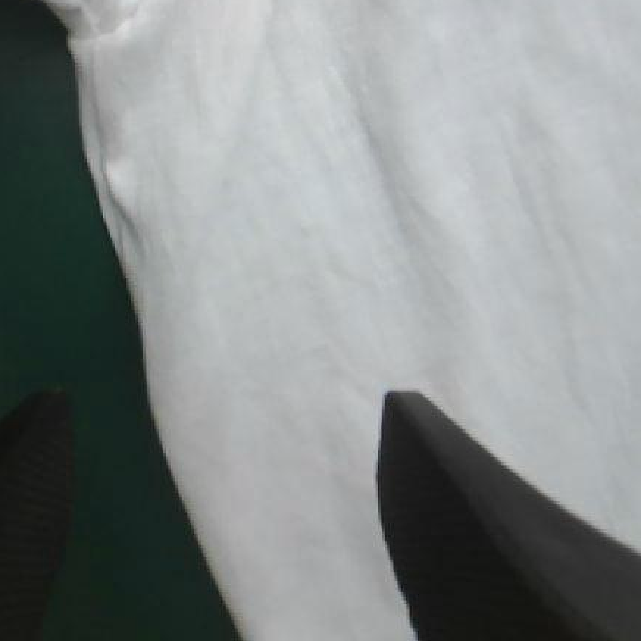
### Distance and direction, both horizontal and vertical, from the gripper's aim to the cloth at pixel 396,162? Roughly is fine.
right 0.04 m; up 0.03 m

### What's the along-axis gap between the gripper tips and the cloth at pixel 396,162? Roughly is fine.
0.08 m

